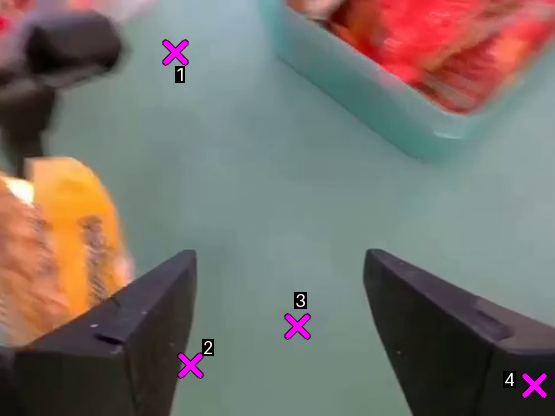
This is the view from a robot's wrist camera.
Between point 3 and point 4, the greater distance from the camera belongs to point 3.
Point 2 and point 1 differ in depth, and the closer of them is point 2.
